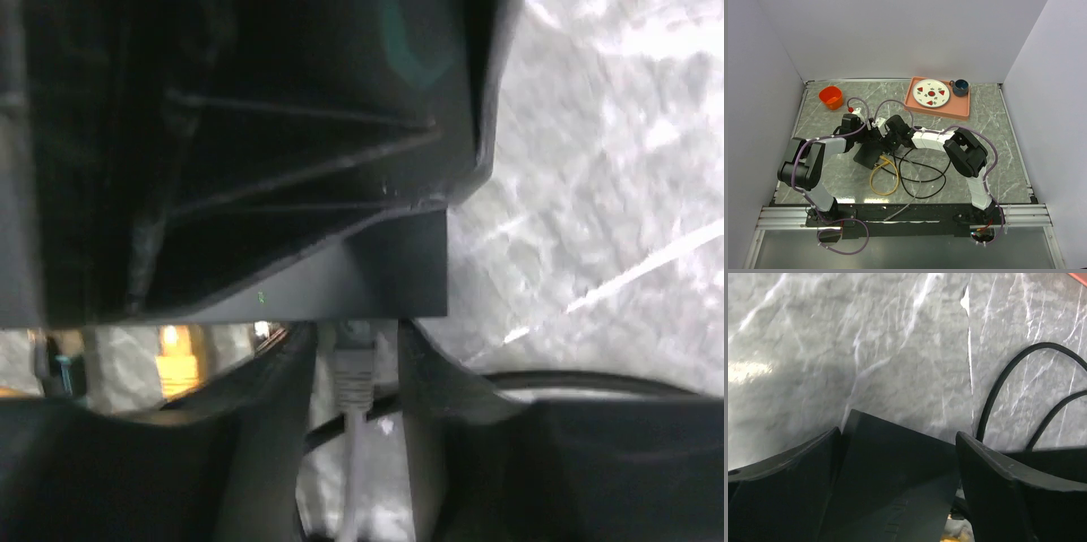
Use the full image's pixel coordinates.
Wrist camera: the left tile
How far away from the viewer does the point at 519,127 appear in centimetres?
14.5

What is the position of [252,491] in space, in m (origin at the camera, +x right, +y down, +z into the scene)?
(-0.018, 0.034, 0.067)

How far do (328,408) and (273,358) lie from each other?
0.070m

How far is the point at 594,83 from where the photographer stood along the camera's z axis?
0.466 ft

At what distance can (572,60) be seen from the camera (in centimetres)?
14.1

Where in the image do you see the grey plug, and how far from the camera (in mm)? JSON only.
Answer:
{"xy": [353, 379], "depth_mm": 156}

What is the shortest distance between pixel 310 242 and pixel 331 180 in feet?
0.043

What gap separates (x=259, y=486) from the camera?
0.229 ft

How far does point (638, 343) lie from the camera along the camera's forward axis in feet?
0.507

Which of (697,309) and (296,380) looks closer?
(296,380)

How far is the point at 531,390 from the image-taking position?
0.515ft

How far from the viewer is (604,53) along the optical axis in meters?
0.140

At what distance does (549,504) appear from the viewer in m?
0.029

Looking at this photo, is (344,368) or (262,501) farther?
(344,368)

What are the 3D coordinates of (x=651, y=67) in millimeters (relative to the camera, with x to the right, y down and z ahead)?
(90, -64, 140)

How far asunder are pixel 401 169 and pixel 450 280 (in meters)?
0.074

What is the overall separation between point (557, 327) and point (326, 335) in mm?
81

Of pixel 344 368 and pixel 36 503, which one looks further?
pixel 344 368
